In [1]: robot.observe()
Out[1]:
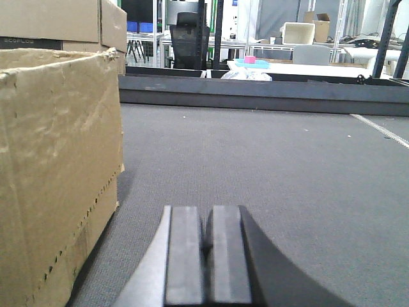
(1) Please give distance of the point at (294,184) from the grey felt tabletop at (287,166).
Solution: approx. 6.9cm
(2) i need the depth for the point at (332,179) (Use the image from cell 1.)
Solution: approx. 54.1cm
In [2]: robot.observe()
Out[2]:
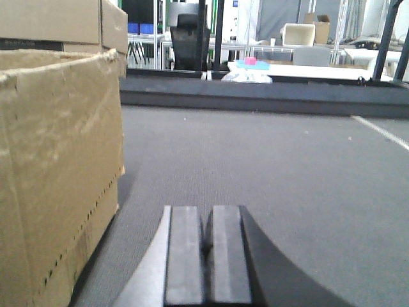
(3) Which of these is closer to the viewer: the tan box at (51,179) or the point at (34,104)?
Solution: the point at (34,104)
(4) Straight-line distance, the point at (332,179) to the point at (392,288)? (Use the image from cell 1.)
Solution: approx. 25.0cm
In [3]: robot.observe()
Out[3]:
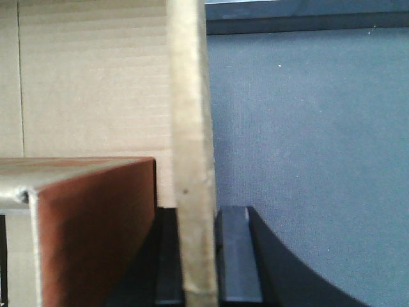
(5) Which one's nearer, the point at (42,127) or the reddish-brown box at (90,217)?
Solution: the reddish-brown box at (90,217)
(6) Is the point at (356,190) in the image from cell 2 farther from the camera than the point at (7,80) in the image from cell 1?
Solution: yes
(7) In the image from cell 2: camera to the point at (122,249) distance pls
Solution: approx. 32.1cm
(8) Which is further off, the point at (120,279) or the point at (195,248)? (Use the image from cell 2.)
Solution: the point at (120,279)
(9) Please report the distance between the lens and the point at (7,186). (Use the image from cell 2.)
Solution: approx. 17.6cm
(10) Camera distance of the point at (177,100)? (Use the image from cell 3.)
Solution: approx. 7.5cm
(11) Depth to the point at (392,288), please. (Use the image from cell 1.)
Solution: approx. 30.7cm
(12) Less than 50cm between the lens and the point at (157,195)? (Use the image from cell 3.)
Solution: yes
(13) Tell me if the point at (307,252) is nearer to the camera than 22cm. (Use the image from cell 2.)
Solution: no
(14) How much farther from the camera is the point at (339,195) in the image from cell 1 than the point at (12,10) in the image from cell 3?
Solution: 21.1cm
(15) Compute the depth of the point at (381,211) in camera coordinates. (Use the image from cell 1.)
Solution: approx. 44.4cm
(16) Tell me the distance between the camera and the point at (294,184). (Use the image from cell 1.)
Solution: approx. 51.8cm
